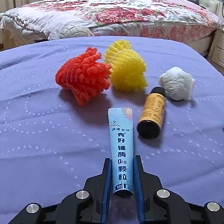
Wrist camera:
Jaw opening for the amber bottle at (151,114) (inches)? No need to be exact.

1 inch

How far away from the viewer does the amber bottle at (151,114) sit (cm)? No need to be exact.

16 centimetres

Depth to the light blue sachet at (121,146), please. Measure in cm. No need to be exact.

13 centimetres

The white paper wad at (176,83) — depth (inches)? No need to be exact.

8 inches

